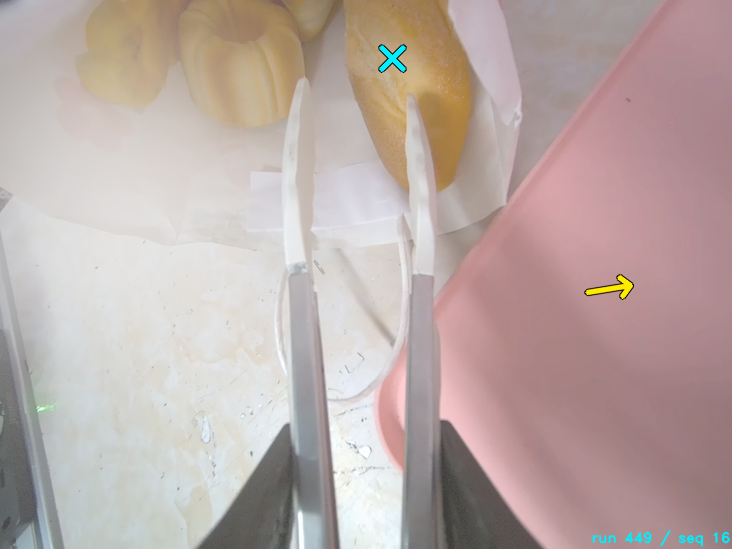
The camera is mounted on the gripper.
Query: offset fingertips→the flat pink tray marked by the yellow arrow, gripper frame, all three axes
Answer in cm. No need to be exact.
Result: Using the gripper's own axes, the move from the fingertips to the flat pink tray marked by the yellow arrow is 13cm to the right, 2cm up and 6cm forward.
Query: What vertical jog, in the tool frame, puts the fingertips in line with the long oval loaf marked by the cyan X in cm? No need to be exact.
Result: In the tool frame, the up-or-down offset from the tool line to the long oval loaf marked by the cyan X is 10cm up.
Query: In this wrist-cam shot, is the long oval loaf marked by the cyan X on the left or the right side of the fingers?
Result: Measured against the claw, the long oval loaf marked by the cyan X lies right.
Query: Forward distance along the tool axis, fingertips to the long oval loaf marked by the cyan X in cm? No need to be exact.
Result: Counting only the direction the gripper points, the long oval loaf marked by the cyan X is ahead of the jaw tips by 11cm.
